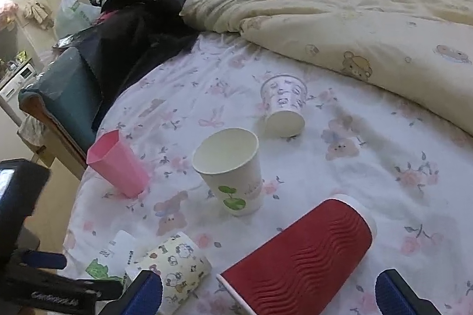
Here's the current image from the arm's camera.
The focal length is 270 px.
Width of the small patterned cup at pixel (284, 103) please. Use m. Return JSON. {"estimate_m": 0.052}
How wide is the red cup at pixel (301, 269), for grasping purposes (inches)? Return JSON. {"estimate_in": 2.6}
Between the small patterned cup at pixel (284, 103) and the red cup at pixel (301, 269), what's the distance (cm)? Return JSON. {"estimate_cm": 22.6}
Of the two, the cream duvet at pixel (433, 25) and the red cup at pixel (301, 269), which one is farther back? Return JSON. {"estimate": "cream duvet"}
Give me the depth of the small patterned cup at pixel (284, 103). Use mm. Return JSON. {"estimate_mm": 332}
